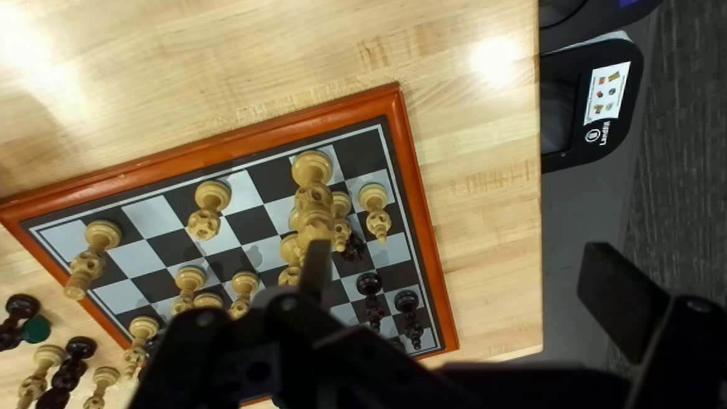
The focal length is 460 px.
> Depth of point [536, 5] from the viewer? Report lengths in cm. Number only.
36.7
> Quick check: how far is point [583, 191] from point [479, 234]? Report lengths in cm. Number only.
157.8
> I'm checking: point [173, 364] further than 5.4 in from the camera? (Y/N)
N
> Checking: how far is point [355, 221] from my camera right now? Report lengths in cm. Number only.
44.5
